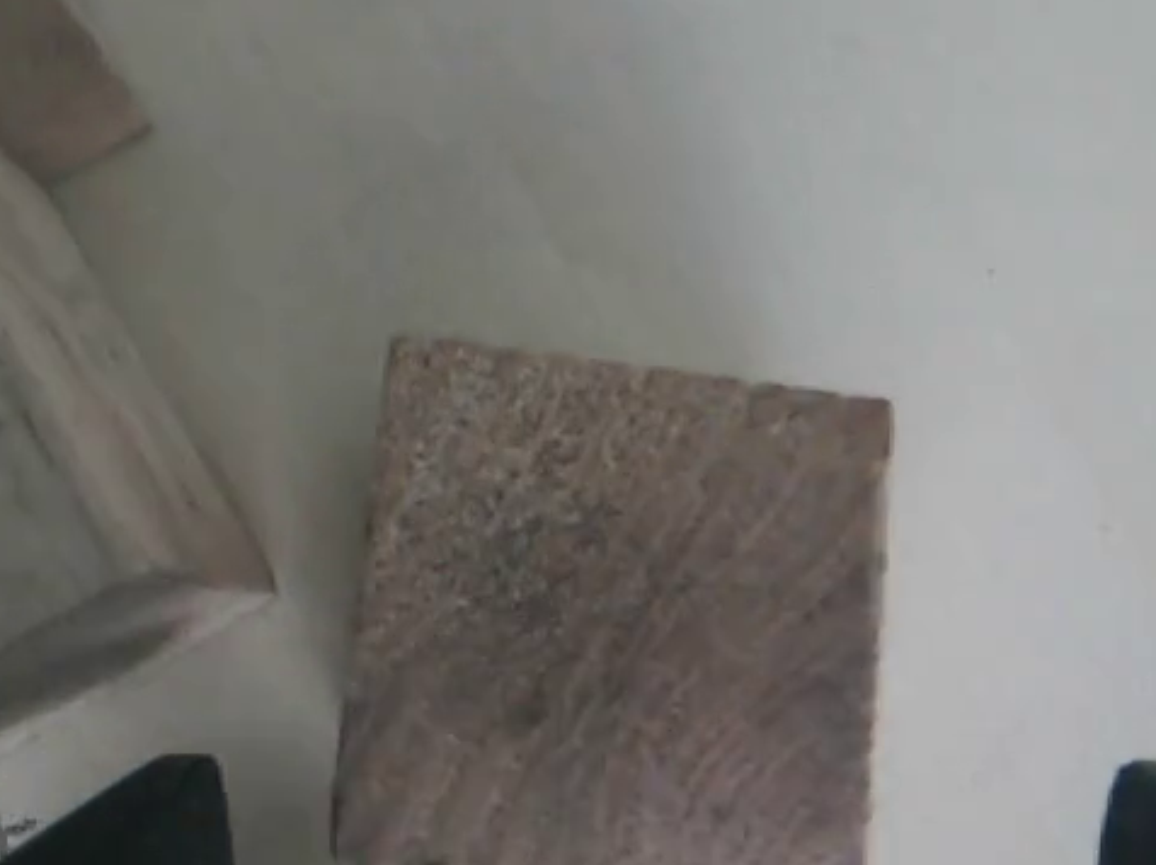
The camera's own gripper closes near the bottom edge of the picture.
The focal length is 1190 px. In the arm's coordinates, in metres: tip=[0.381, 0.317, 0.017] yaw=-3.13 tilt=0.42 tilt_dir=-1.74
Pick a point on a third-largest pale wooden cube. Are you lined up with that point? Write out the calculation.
Third-largest pale wooden cube: at (621, 619)
Going straight down, the gripper lands at: (657, 829)
Offset right in the picture ≈ -0.005 m
Offset up in the picture ≈ 0.021 m
Picture right, in the arm's axes = (cos(yaw), sin(yaw)) = (cos(-3.13), sin(-3.13)) = (-1.000, -0.012)
Picture up, in the arm's axes = (-sin(yaw), cos(yaw)) = (0.012, -1.000)
Move = offset right × picture right + offset up × picture up = -0.005 × (-1.000, -0.012) + 0.021 × (0.012, -1.000) = (0.005, -0.021) m
Goal = tip + move = (0.381, 0.317) + (0.005, -0.021) = (0.386, 0.296) m
Distance to move = √(0.005² + (-0.021)²) = 0.022 m
Lined up (within 0.02 m)? 0.022 ≥ 0.02, so no
